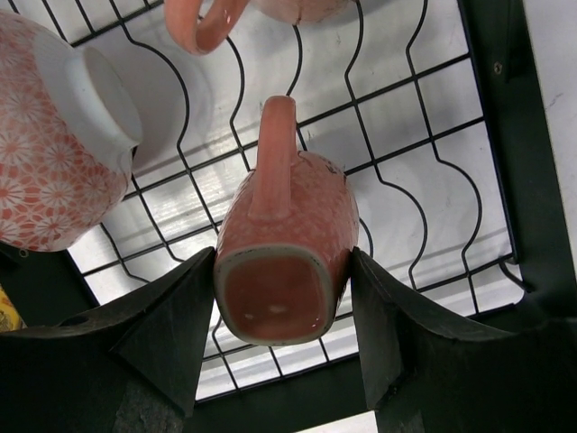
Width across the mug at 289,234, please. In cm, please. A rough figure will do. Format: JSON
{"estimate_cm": 5}

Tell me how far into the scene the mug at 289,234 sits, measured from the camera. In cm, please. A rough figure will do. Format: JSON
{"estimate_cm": 12}

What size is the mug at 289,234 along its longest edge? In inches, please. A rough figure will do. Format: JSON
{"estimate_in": 3}

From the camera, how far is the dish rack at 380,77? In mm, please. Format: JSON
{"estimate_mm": 209}

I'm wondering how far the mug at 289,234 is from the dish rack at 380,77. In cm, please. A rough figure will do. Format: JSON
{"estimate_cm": 14}

